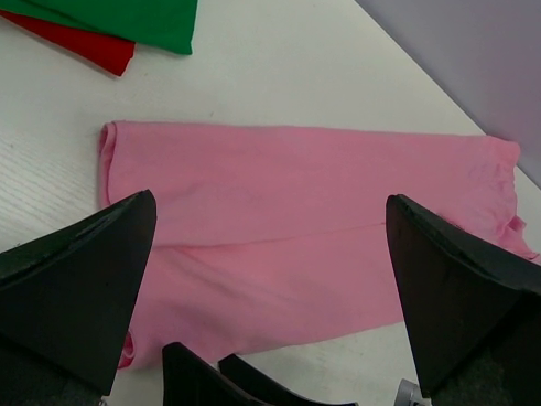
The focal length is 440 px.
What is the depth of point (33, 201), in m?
0.312
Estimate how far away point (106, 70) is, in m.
0.349
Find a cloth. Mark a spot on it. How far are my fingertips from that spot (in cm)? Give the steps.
Where the fingertips would meet: pixel (271, 200), depth ≈ 14.9 cm
Cloth: pixel (270, 256), depth ≈ 42.2 cm
Ahead = object depth − fingertip depth = 42.2 − 14.9 = 27.3 cm
Right of the fingertips ≈ -1.0 cm
Down from the fingertips ≈ 8.6 cm
Total distance = √(ahead² + right² + down²) = √(27.3² + (-1.0)² + 8.6²) = 28.6 cm
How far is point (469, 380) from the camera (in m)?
0.082
